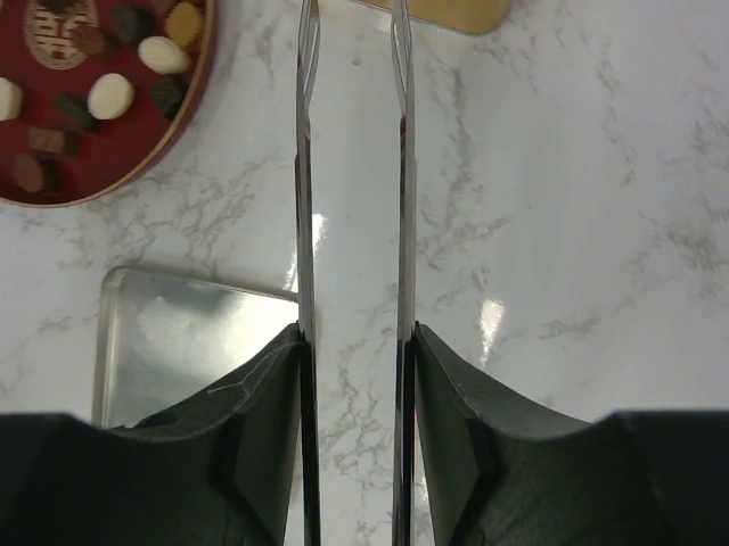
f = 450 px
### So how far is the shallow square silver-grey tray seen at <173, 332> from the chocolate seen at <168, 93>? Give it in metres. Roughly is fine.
0.19 metres

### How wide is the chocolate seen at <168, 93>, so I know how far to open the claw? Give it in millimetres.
26 millimetres

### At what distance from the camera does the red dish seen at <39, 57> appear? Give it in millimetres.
371 millimetres

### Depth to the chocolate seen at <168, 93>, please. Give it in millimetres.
334 millimetres

